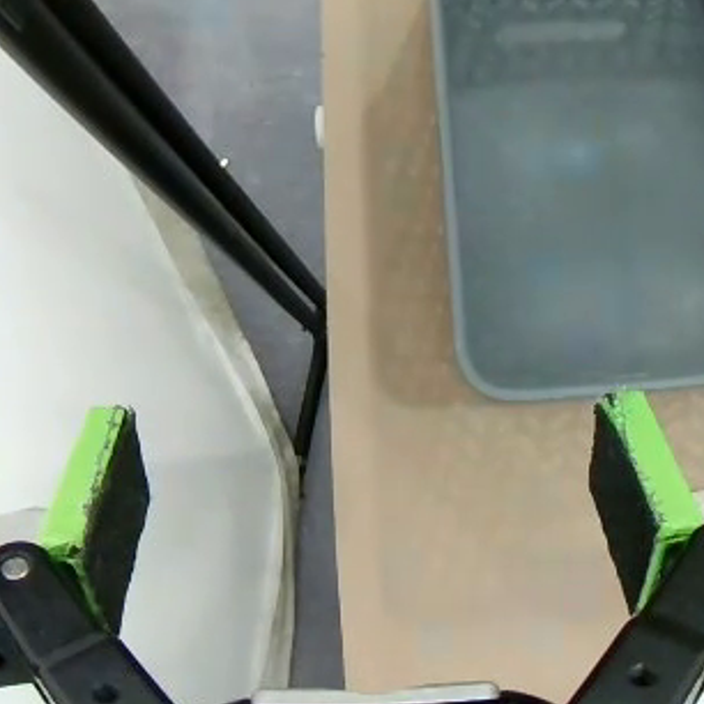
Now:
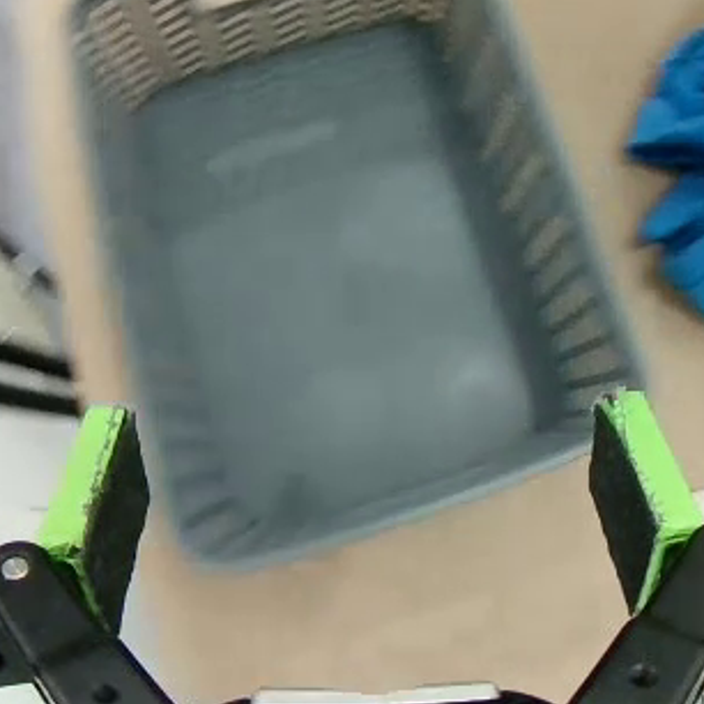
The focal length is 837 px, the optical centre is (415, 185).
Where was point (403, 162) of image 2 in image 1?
[681, 78]
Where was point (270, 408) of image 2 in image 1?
[511, 279]
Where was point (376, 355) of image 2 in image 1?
[624, 252]
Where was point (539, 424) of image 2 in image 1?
out of view
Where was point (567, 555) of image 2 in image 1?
out of view
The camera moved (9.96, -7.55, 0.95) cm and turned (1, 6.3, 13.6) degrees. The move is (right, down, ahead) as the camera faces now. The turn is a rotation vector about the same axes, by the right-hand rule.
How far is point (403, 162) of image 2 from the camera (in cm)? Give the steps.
In image 1: (681, 78)
Lens distortion: too large to triangulate
Estimated depth ≈ 51.6 cm
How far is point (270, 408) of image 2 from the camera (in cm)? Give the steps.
In image 1: (511, 279)
Lens distortion: too large to triangulate
Estimated depth ≈ 46.8 cm
